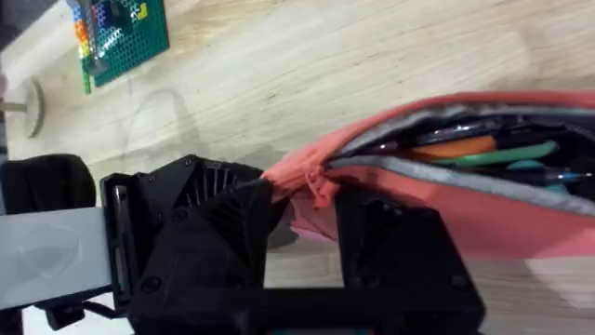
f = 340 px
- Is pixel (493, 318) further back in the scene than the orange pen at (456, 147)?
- Yep
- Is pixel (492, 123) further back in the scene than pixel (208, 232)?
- Yep
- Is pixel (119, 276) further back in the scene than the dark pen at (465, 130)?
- Yep
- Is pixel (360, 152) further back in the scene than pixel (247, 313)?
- Yep
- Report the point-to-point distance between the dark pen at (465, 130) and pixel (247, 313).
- Best guess: 15.8 centimeters.
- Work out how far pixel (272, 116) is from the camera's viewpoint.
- Roughly 32.0 centimeters.
